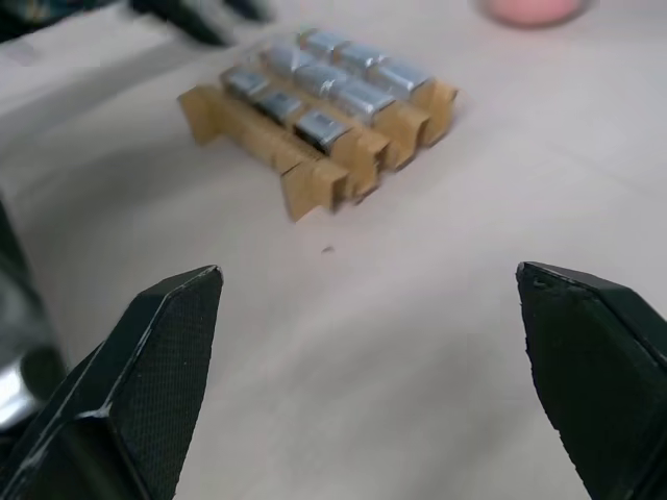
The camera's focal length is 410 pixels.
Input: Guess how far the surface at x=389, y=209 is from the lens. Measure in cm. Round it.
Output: 31 centimeters
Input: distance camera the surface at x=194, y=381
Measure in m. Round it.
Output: 0.08 meters
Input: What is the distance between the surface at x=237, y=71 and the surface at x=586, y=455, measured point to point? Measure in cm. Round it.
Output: 38 centimeters
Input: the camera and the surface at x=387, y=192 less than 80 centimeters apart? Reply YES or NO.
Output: YES
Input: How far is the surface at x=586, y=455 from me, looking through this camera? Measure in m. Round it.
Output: 0.07 meters
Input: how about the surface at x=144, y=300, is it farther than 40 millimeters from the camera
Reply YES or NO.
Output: YES
